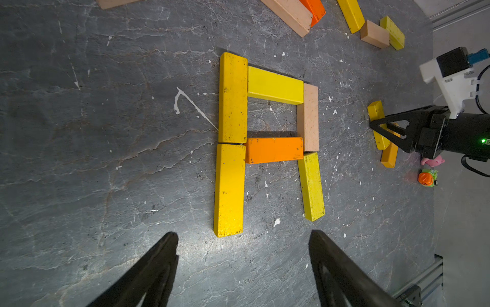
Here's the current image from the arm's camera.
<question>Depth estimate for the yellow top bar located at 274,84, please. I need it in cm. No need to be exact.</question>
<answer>21 cm</answer>
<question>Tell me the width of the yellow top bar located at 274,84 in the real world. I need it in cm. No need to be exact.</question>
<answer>3 cm</answer>
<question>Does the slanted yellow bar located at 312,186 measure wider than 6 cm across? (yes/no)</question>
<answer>no</answer>
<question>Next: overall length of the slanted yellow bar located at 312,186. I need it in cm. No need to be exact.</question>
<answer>9 cm</answer>
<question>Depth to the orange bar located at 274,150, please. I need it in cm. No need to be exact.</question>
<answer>21 cm</answer>
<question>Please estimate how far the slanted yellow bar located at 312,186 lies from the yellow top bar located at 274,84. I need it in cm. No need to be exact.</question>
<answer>14 cm</answer>
